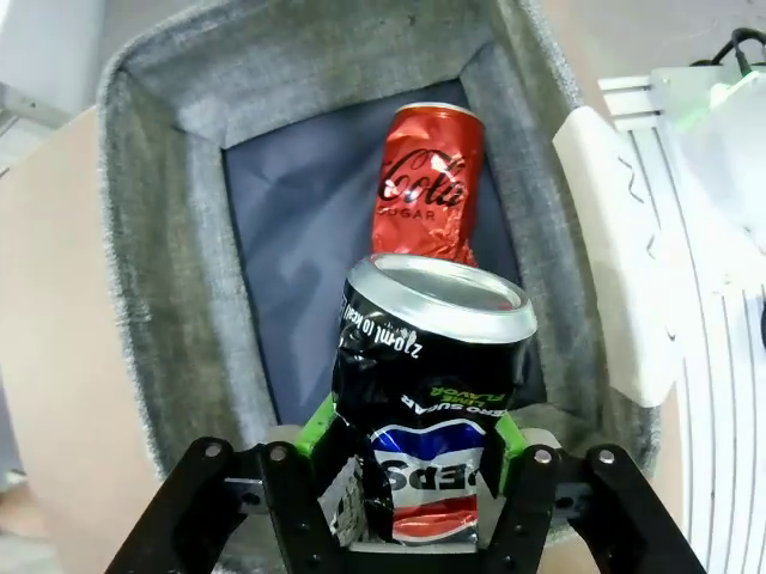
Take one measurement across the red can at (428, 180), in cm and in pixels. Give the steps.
Actual span ≈ 4.9 cm
Endpoints: (380, 175), (476, 186)
Span in pixels = √((476 − 380)² + (186 − 175)²) = 97 px
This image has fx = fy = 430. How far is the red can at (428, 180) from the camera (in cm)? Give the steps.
Distance = focal length × actual span ÷ span in pixels = 430 × 4.9 ÷ 97 = 21.7 cm
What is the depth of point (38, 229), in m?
0.330
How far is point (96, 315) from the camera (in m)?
0.309
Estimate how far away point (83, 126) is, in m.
0.325
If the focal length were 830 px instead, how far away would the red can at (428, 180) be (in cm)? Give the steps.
Distance = focal length × actual span ÷ span in pixels = 830 × 4.9 ÷ 97 = 41.9 cm
